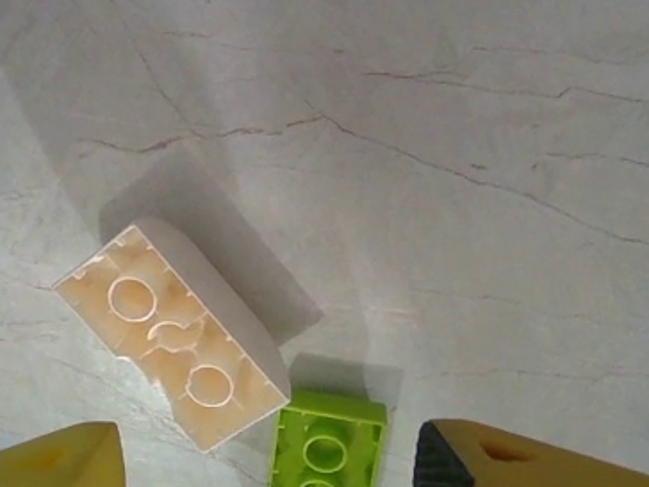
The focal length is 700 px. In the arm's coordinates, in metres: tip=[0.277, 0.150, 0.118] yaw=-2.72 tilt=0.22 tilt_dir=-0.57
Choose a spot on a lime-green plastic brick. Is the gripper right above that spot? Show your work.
Lime-green plastic brick: at (328, 434)
Going straight down, the gripper lands at: (314, 216)
Offset right in the image ≈ 0.005 m
Offset up in the image ≈ -0.062 m
Image right, in the arm's axes = (cos(yaw), sin(yaw)) = (cos(-2.72), sin(-2.72)) = (-0.912, -0.409)
Image up, in the arm's axes = (-sin(yaw), cos(yaw)) = (0.409, -0.912)
Move = offset right × image right + offset up × image up = 0.005 × (-0.912, -0.409) + (-0.062) × (0.409, -0.912) = (-0.030, 0.054) m
New position = tip + move = (0.277, 0.150) + (-0.030, 0.054) = (0.247, 0.204) m
Distance to move = √((-0.030)² + 0.054²) = 0.062 m
Lined up (within 0.02 m)? 0.062 ≥ 0.02, so no
